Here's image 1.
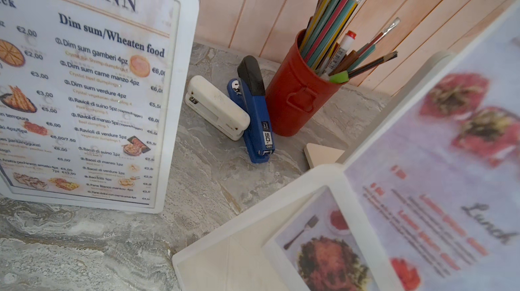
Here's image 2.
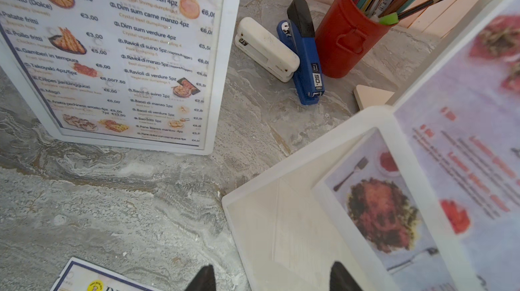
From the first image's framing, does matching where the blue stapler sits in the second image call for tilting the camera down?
yes
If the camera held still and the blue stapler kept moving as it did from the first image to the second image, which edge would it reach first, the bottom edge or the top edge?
the top edge
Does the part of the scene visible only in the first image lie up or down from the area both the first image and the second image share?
up
